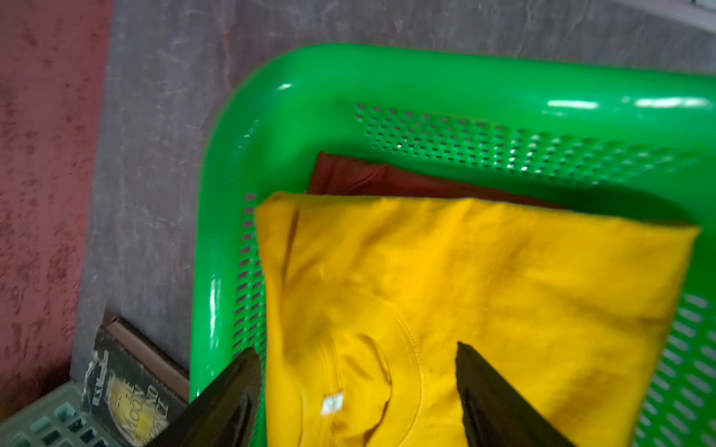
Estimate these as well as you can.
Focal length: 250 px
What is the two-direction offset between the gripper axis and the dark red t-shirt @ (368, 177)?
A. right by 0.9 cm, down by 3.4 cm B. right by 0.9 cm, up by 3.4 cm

B

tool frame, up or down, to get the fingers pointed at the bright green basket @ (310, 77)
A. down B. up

B

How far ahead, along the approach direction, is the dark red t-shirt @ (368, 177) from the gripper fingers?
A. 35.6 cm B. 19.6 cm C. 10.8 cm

C

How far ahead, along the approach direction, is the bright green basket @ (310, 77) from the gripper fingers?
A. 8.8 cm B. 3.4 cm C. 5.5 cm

C

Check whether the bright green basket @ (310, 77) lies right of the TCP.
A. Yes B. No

B

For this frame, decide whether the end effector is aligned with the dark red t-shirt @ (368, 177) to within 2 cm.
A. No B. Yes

A

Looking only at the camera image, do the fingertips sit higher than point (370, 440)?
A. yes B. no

A

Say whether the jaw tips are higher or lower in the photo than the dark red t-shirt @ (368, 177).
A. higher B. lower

B

